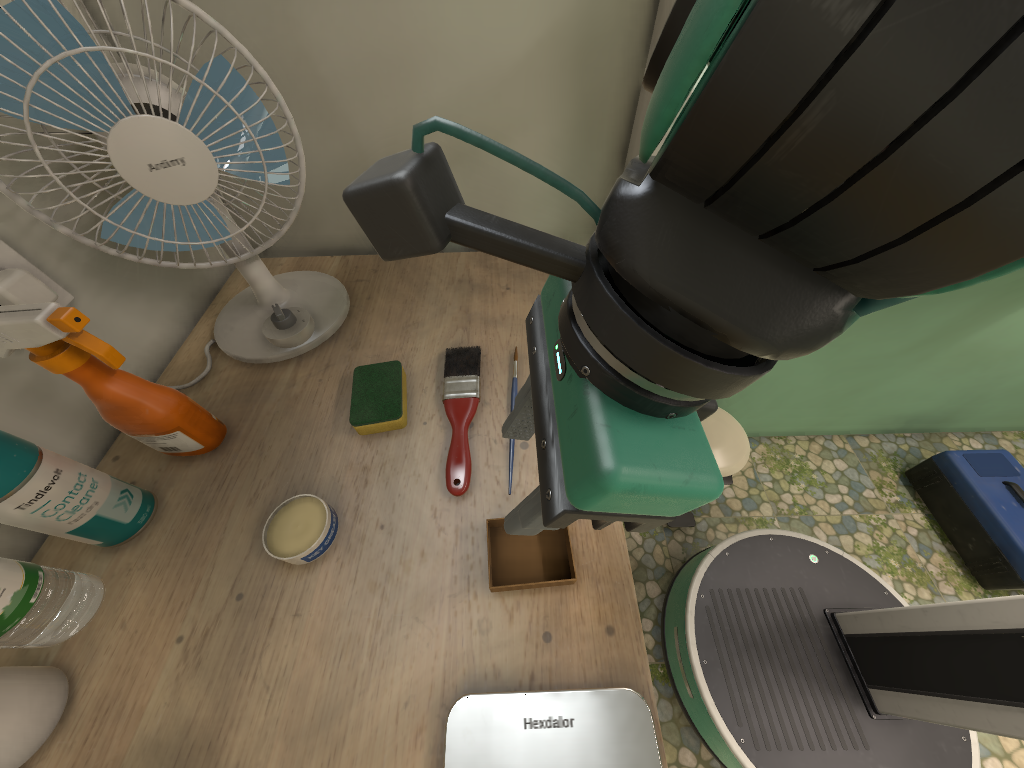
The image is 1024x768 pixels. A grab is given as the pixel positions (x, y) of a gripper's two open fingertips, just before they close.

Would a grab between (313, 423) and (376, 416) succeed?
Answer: No

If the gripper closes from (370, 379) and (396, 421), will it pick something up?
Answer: No

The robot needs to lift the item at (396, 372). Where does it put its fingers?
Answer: [[350, 428], [413, 395]]

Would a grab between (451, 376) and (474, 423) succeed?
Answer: No

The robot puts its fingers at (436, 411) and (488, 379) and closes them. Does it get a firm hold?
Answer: Yes

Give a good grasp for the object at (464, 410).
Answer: [[438, 415], [487, 412]]

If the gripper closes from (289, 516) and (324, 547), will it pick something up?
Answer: No

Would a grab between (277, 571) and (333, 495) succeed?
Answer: Yes

